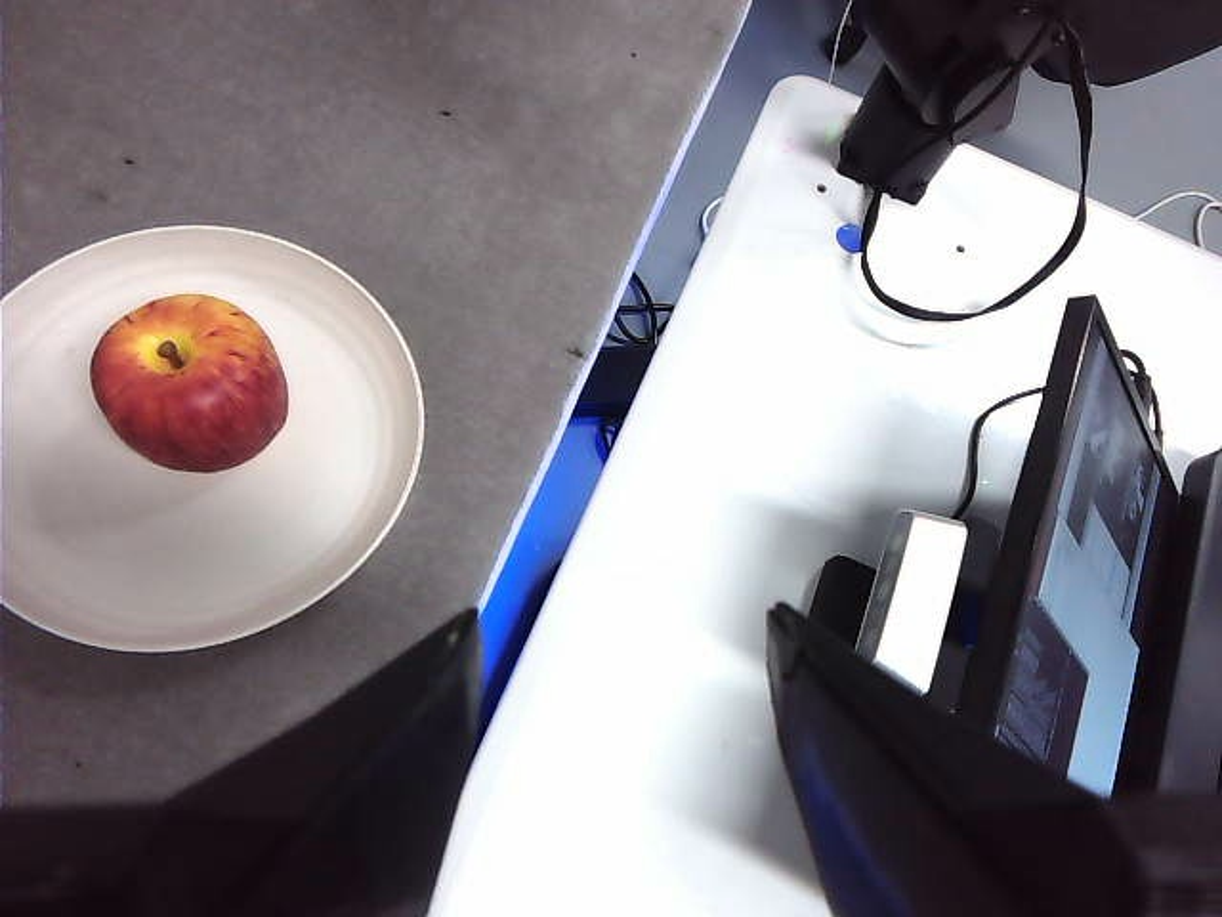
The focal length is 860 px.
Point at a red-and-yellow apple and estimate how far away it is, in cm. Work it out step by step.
Location: (188, 377)
Edge pixels: (149, 302), (231, 466)
Span in pixels = √((231 - 149)² + (466 - 302)²) = 183 px
True span ≈ 7.6 cm
Distance from the camera = focal length × true span / span in pixels = 860 × 7.6 / 183 = 35.7 cm
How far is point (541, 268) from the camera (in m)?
0.471
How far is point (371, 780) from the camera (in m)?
0.087
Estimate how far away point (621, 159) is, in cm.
50.5
